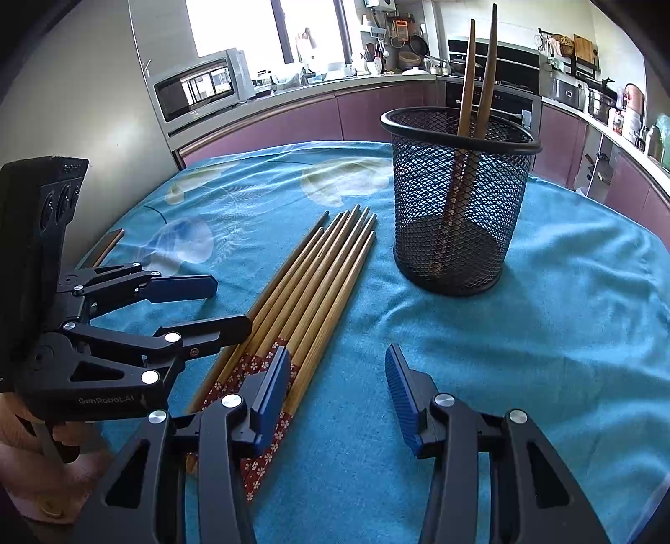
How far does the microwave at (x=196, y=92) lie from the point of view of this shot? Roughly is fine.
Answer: About 61 cm.
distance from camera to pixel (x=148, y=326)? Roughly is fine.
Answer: About 17 cm.
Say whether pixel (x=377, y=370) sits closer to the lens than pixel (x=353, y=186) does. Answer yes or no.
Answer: Yes.
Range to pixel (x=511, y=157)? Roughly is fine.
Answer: About 8 cm.
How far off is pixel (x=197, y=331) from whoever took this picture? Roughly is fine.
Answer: About 12 cm.
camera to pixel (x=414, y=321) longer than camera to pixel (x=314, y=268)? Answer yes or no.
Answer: No.
